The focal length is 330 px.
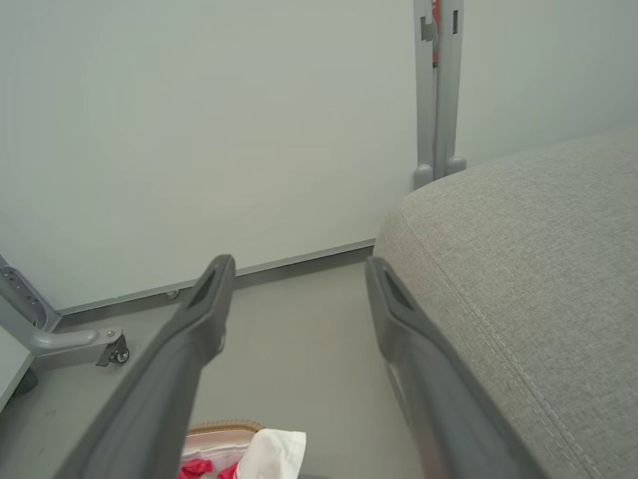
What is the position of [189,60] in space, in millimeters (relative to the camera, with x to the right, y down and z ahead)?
(-215, -298, 520)

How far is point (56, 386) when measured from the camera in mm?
676

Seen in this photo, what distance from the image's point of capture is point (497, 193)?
354mm

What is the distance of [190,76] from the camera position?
53.2 cm

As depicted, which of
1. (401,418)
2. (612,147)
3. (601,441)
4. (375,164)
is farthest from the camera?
(375,164)

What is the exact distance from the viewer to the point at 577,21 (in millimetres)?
585

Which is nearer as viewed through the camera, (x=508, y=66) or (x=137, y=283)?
(x=508, y=66)

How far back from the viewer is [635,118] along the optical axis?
2.311ft

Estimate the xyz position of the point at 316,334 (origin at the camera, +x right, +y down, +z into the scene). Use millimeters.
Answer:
(-5, 197, 680)

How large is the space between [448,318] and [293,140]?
1.479ft

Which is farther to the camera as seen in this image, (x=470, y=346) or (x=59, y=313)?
(x=59, y=313)

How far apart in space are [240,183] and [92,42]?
336 millimetres

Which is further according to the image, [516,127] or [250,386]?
[516,127]

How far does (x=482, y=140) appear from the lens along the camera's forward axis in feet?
2.25

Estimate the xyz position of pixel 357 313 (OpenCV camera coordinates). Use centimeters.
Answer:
(8.2, 15.7, 70.6)

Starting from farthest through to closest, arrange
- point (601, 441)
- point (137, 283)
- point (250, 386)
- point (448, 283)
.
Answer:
point (137, 283) > point (250, 386) > point (448, 283) > point (601, 441)

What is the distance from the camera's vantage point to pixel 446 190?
15.54 inches

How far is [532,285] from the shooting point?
26.0 cm

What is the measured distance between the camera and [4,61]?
1.515 ft

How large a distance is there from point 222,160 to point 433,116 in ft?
1.37

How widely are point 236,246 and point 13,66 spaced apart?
1.672 ft

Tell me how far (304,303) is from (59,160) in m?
0.58

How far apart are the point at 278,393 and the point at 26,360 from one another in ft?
1.85
